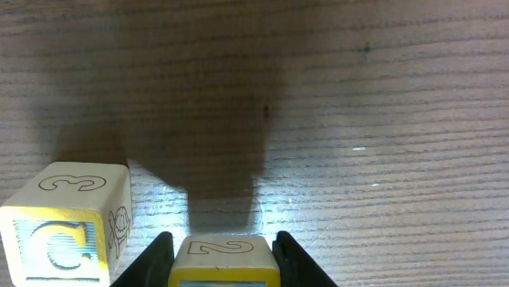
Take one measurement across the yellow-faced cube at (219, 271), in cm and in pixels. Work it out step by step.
Real size ≈ 2.7 cm
Endpoints: (171, 271), (279, 271)
Apparent size = 279 - 171 = 108 px
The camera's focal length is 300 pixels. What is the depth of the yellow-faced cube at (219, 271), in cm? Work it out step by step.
Depth = focal length * real size / apparent size = 300 * 2.7 / 108 = 7.5 cm
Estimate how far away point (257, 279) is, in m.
0.073
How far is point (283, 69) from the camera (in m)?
0.100
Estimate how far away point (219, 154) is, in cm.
11.0
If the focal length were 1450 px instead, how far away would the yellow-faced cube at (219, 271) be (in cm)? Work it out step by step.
Depth = focal length * real size / apparent size = 1450 * 2.7 / 108 = 36.3 cm
